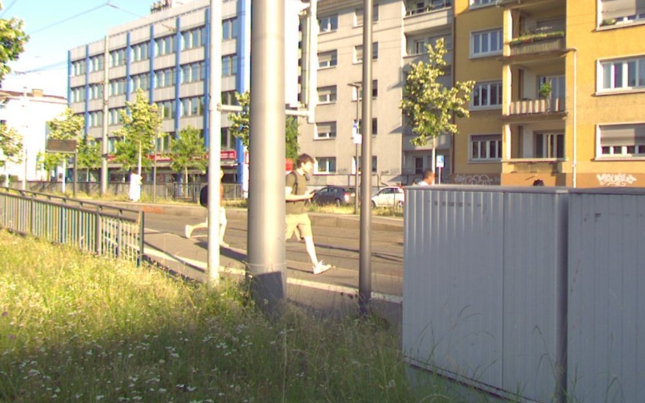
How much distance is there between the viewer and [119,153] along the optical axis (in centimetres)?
6326

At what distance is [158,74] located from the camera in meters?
70.1

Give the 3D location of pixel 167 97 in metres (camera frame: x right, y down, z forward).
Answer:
(-16.04, -10.53, 67.25)

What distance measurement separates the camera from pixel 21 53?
1245 cm

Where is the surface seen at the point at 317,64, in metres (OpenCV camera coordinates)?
(-0.36, -10.77, 51.86)

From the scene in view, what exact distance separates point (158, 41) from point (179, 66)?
17.4 ft

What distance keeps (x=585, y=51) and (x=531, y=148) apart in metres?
7.01

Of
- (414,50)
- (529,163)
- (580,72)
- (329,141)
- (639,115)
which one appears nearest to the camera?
(639,115)

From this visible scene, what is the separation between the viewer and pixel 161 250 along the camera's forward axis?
486 inches

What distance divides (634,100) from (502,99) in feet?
31.3

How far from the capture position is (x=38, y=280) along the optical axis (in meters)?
9.06

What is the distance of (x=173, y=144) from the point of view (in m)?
57.3

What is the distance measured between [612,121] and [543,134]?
573 centimetres

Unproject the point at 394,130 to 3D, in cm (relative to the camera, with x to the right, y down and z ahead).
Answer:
(524, -498, 4588)

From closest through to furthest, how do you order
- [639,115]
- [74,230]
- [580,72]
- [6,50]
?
1. [74,230]
2. [6,50]
3. [639,115]
4. [580,72]

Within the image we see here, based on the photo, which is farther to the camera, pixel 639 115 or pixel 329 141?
pixel 329 141

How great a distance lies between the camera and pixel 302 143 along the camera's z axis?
52782mm

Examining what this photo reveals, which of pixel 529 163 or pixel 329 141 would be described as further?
pixel 329 141

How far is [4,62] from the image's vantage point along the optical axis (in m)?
12.8

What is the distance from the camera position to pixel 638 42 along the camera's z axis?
3145 cm

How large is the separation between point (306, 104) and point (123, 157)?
20453 millimetres

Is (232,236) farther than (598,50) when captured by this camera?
No

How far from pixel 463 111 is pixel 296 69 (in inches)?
1720
